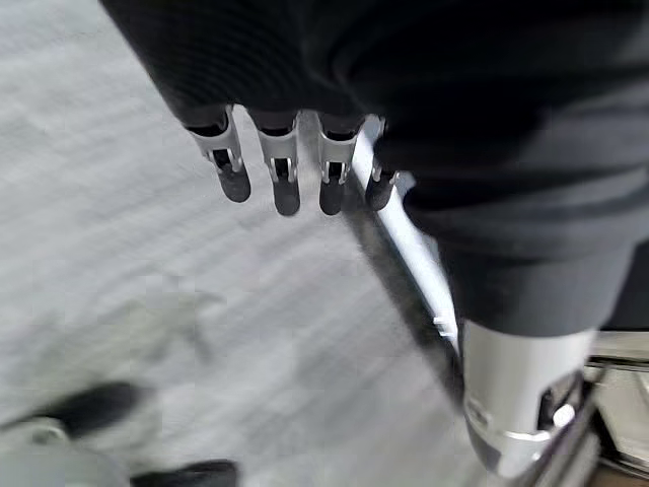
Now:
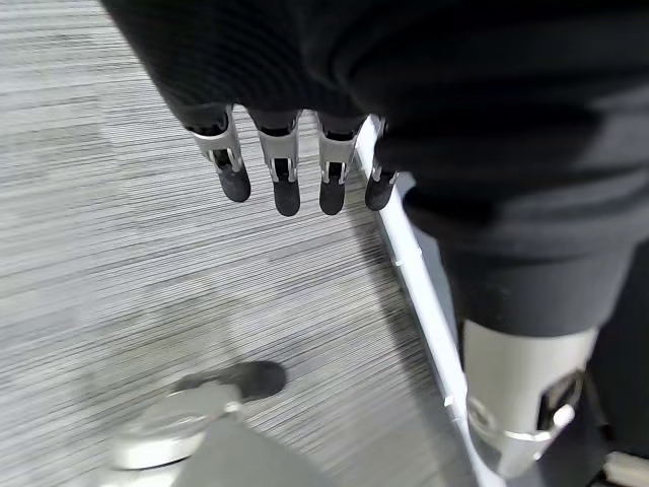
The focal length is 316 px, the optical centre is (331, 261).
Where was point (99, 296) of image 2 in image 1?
[32, 283]
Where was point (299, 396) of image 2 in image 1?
[267, 335]
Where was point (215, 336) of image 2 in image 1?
[169, 298]
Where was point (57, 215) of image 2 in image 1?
out of view
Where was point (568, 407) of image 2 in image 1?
on the gripper
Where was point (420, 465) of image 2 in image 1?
[389, 369]
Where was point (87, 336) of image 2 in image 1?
[31, 324]
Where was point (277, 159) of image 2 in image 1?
on the gripper
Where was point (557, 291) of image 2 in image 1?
on the gripper
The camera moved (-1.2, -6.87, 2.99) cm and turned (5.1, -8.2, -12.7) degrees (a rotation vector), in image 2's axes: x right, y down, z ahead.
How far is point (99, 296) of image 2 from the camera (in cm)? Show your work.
Match in image 1: (32, 283)
Lens distortion: small
With the camera's turn undone = (32, 283) rotated by (-5.1, 8.2, 12.7) degrees = (107, 253)
Parallax in y = 253 - 296 = -43 px
Pixels from centre = 253 - 261 = -8 px
Depth = (focal length · move down - pixels from centre · move ahead) / parallax = (316 · (-6.87) - (-8) · 2.99) / (-43) = (-2170.92 - (-23.92)) / (-43) = -2147 / (-43) = 49.9 cm
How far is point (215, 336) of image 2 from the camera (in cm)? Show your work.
Match in image 1: (169, 298)
Lens distortion: small
With the camera's turn undone = (169, 298) rotated by (-5.1, 8.2, 12.7) degrees = (214, 293)
Parallax in y = 293 - 336 = -43 px
Pixels from centre = 293 - 261 = 32 px
Depth = (focal length · move down - pixels from centre · move ahead) / parallax = (316 · (-6.87) - 32 · 2.99) / (-43) = (-2170.92 - 95.68) / (-43) = -2266.6 / (-43) = 52.7 cm
